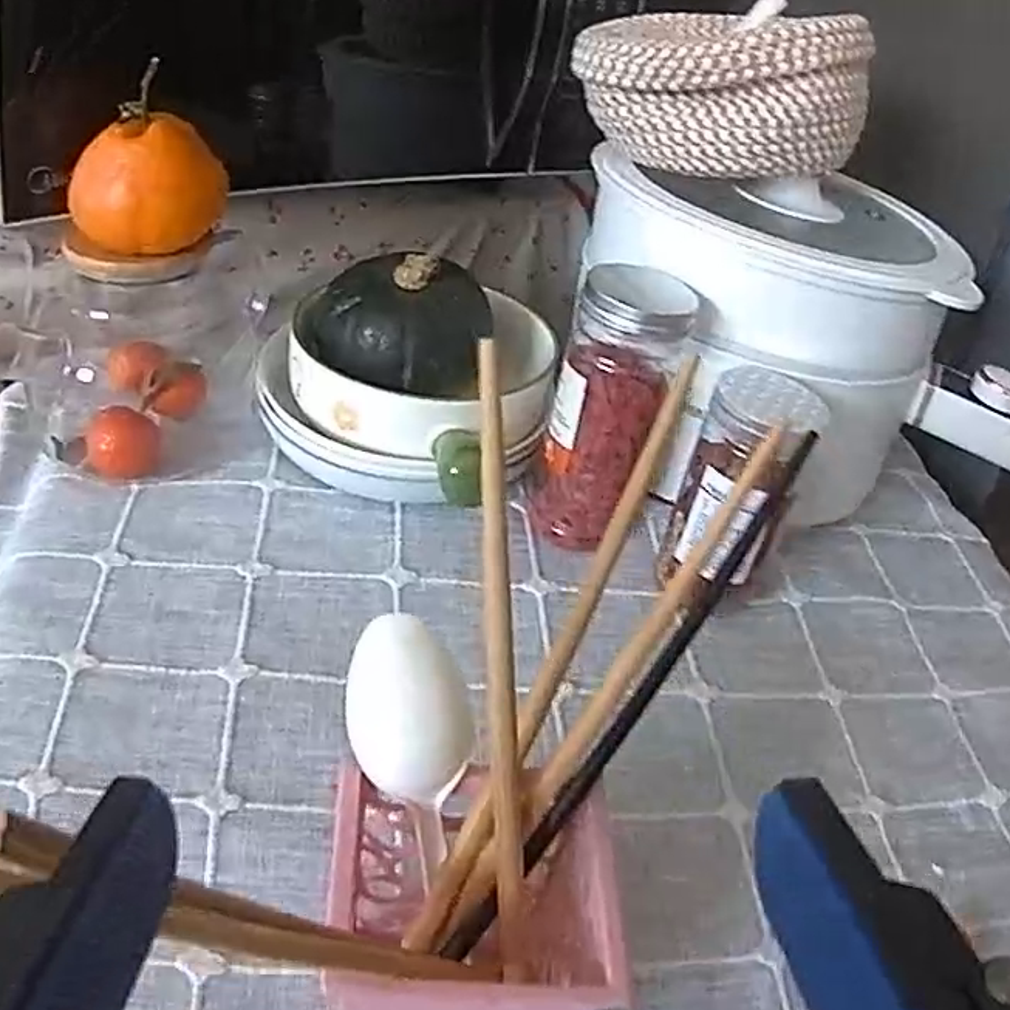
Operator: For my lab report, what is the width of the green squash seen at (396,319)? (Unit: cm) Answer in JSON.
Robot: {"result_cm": 9.3}
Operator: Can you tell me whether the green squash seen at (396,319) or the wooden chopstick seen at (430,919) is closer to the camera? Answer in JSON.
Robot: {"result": "wooden chopstick"}
